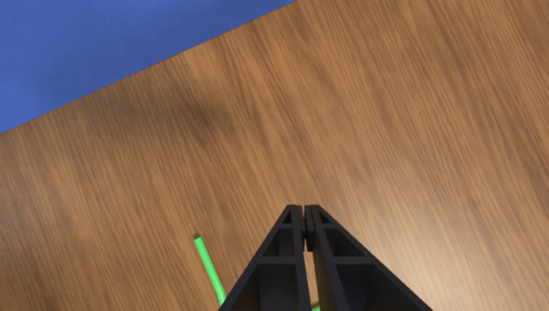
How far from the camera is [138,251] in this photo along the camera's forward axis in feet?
0.691

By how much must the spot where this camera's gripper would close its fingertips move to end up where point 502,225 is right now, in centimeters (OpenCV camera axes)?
(17.4, 3.1, 9.3)

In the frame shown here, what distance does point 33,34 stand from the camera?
2.911ft

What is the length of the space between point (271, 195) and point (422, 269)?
0.138 metres

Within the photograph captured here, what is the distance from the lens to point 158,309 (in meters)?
0.209

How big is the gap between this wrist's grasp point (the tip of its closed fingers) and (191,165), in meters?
0.133

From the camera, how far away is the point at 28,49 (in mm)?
886

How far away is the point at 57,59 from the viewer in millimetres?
882

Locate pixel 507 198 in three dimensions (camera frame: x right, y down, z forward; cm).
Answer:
(19.2, 3.5, 20.2)

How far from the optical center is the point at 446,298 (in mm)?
202

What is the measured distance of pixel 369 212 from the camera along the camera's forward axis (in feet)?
0.674

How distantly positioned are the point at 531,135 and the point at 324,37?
18.9 cm

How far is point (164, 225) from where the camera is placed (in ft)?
0.690

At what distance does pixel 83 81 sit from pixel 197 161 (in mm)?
945

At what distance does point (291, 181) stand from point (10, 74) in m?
1.220

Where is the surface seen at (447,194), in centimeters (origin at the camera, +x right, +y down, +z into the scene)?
(14.3, 3.2, 20.4)

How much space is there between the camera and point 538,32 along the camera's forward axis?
205 mm

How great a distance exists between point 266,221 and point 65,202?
0.176 m

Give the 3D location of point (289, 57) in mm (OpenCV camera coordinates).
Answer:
(13, -83, 211)

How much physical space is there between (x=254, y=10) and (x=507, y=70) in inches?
32.89

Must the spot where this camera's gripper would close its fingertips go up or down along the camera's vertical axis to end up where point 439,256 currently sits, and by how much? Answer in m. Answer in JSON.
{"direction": "down", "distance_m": 0.057}

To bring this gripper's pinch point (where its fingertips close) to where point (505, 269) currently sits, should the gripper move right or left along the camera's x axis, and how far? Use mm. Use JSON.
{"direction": "right", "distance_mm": 176}
